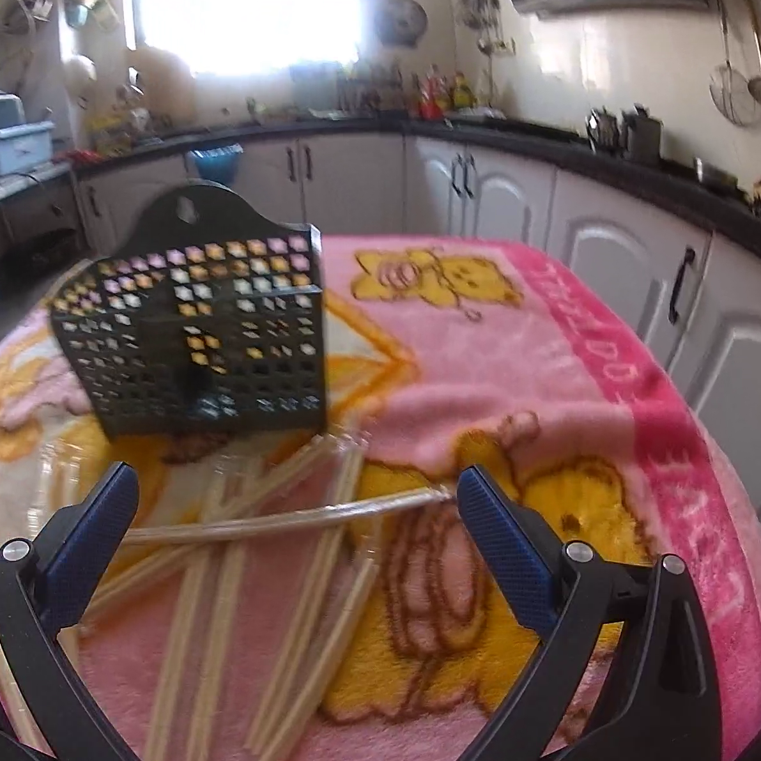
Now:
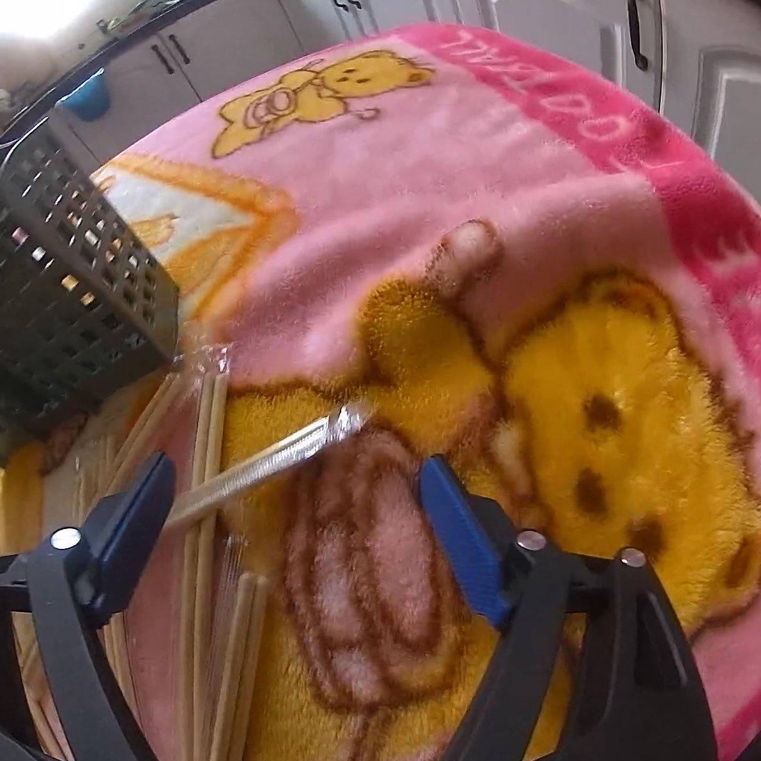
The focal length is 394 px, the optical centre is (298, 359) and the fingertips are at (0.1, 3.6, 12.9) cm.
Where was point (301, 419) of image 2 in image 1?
[411, 485]
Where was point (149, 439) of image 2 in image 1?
[302, 470]
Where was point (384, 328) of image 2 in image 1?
[468, 452]
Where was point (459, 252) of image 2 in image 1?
[516, 425]
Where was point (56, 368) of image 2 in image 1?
[242, 393]
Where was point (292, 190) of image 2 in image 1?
[416, 350]
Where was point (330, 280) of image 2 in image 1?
[439, 418]
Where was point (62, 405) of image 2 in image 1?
[221, 419]
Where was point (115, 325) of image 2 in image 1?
[307, 386]
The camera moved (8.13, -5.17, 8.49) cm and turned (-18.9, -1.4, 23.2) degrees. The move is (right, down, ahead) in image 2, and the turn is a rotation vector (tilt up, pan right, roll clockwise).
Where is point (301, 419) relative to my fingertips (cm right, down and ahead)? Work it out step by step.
Match in image 1: (411, 485)
Lens distortion: too large to triangulate
Depth ≈ 14.0 cm
Right of the camera = (x - centre x) × depth / focal length = (301 - 298) × 14.0 / 394 = 0.1 cm
Down from the camera = (y - centre y) × depth / focal length = (419 - 359) × 14.0 / 394 = 2.1 cm
Offset = (right, down, depth) - fingertips = (0.1, 2.1, 14.0) - (0.1, 3.6, 12.9) = (0.0, -1.5, 1.1) cm
Is that point where the fingertips would close? maybe
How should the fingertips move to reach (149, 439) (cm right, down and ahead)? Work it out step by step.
Match in image 1: (302, 470)
Lens distortion: small
Corrected for the turn = (302, 470) rotated by (18.9, 1.4, -23.2) degrees = (328, 329)
Parallax in x = 328 - 149 = 179 px
Pixels from centre = 328 - 298 = 30 px
Depth = (focal length × move right - pixels from centre × move ahead) / parallax = (394 × 8.13 - 30 × 8.49) / 179 = (3203.22 - 254.7) / 179 = 2948.52 / 179 = 16.5 cm
Right of the camera ≈ -6.6 cm
Down from the camera ≈ 3.5 cm
Offset = (right, down, depth) - fingertips = (-6.6, 3.5, 16.5) - (0.1, 3.6, 12.9) = (-6.7, -0.1, 3.6) cm
Is that point where the fingertips would close? no
